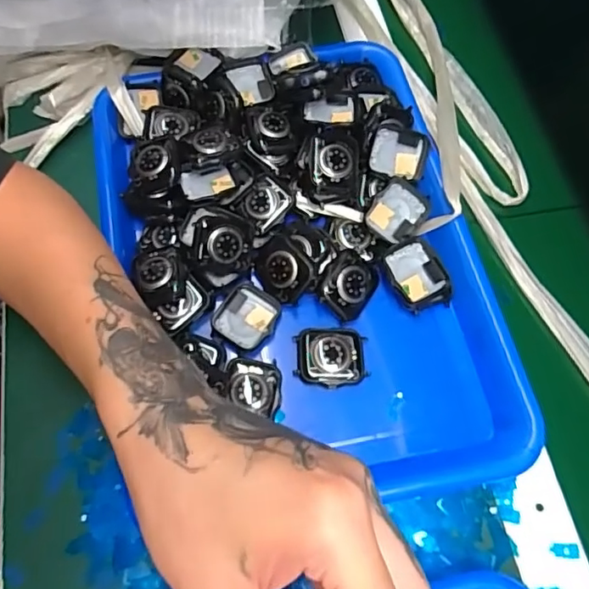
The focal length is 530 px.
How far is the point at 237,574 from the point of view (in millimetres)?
185

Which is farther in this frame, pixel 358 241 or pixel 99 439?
pixel 358 241

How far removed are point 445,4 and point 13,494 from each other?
1177mm

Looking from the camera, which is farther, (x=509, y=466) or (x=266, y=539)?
(x=509, y=466)

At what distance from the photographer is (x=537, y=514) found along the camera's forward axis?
35.9 centimetres

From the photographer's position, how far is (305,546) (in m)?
0.18

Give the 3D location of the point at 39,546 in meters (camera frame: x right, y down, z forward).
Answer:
(-0.155, 0.150, 0.326)

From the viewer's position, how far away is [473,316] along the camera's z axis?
380 mm

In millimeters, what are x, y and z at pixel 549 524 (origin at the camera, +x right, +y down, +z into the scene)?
(150, 134, 358)

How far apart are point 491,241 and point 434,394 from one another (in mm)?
126

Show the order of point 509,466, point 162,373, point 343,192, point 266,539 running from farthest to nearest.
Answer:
1. point 343,192
2. point 509,466
3. point 162,373
4. point 266,539

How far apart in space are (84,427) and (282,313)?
15.1cm

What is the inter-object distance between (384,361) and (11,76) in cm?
38.2

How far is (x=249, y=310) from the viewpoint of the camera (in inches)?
14.84

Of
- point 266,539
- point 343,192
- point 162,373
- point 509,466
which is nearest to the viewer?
point 266,539

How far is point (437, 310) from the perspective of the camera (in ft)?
1.26

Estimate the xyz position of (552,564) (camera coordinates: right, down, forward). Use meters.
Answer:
(0.148, 0.154, 0.351)

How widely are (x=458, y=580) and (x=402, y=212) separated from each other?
22.6cm

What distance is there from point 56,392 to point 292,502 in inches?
9.11

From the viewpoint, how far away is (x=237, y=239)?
0.36 metres

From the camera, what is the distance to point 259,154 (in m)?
0.39

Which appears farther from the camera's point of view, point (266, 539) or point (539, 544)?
point (539, 544)

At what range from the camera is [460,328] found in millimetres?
382
